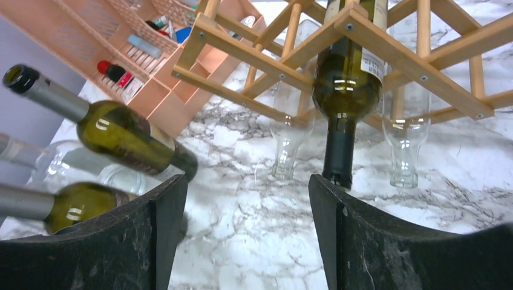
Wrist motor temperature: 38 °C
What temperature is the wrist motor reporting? 38 °C
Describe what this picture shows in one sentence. A two-fingered gripper is above a white marble-patterned surface with dark bottles and clear glassware on it, a wooden lattice rack holding a bottle, and a pink container of small items.
Compute the distance from the fingertips to the wine rack at (388, 57). 7.7 inches
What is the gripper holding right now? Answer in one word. Nothing
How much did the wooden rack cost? Can't tell from the photo.
